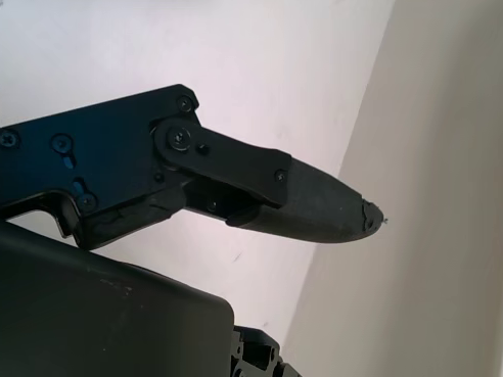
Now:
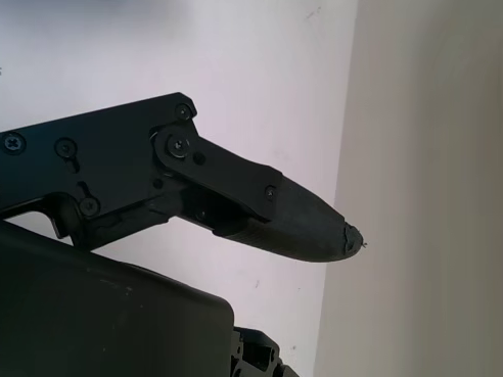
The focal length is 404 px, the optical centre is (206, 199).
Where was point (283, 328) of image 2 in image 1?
[257, 302]
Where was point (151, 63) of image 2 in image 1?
[161, 19]
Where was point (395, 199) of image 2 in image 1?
[393, 197]
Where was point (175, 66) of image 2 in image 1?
[185, 26]
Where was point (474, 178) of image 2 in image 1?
[476, 188]
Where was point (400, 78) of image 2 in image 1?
[423, 75]
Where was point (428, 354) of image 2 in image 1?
[394, 349]
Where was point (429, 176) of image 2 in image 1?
[432, 179]
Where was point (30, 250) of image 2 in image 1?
on the gripper
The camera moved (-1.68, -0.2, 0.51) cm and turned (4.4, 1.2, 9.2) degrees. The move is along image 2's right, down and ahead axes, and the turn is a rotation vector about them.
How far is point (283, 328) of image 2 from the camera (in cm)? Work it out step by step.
Same point in image 1: (257, 302)
Lens distortion: small
Without the rotation = (257, 302) rotated by (-4.4, -1.2, -9.2) degrees = (268, 326)
Shift in x = 268 − 283 = -15 px
Pixels from centre = 268 − 206 = 62 px
Depth = (focal length × move right − pixels from centre × move ahead) ÷ shift = (404 × (-1.68) − 62 × 0.51) ÷ (-15) = (-678.72 − 31.62) ÷ (-15) = -710.34 ÷ (-15) = 47.4 cm
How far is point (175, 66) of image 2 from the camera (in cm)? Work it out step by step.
Same point in image 1: (185, 26)
Lens distortion: small
Without the rotation = (185, 26) rotated by (-4.4, -1.2, -9.2) degrees = (153, 67)
Shift in x = 153 − 175 = -22 px
Pixels from centre = 153 − 206 = -53 px
Depth = (focal length × move right − pixels from centre × move ahead) ÷ shift = (404 × (-1.68) − (-53) × 0.51) ÷ (-22) = (-678.72 − (-27.03)) ÷ (-22) = -651.69 ÷ (-22) = 29.6 cm
